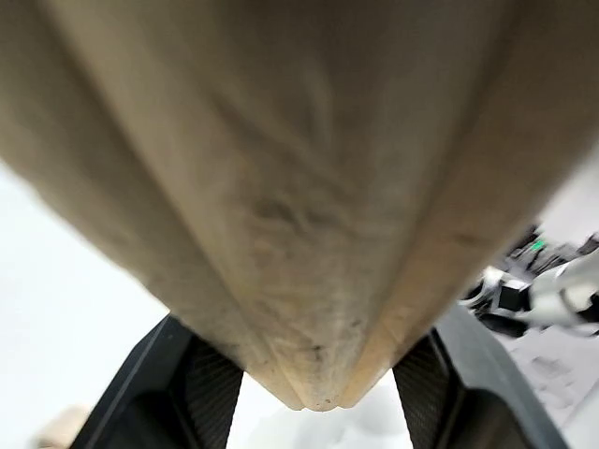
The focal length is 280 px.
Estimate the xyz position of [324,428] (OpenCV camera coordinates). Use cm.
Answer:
(1.7, 20.6, 31.4)

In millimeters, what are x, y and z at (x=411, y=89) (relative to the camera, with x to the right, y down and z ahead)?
(13, -19, 36)

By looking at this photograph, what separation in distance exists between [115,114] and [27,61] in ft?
0.040

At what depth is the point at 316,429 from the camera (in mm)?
310

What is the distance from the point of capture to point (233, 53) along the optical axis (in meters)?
0.035

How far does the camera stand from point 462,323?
0.064 m

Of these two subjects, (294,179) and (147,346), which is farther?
(147,346)

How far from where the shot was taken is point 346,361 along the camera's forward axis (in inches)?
2.76

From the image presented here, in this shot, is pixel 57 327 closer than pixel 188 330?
No

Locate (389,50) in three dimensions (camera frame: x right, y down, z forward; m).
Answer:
(0.010, -0.023, 0.035)

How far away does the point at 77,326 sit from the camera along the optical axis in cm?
32.1

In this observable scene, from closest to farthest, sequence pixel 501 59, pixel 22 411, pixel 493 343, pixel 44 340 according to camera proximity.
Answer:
1. pixel 501 59
2. pixel 493 343
3. pixel 22 411
4. pixel 44 340

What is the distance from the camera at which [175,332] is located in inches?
2.44

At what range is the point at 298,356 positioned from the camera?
6.8 centimetres

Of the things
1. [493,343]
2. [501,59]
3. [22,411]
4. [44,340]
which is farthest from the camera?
[44,340]

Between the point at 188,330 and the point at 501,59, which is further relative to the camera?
the point at 188,330

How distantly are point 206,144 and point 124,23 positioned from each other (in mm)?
16

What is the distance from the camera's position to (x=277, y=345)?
0.214 feet

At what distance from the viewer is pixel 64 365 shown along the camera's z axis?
0.913 ft

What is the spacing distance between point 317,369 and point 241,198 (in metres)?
0.051

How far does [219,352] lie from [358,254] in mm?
43

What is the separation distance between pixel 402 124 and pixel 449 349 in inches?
1.80

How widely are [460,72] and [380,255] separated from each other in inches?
1.08
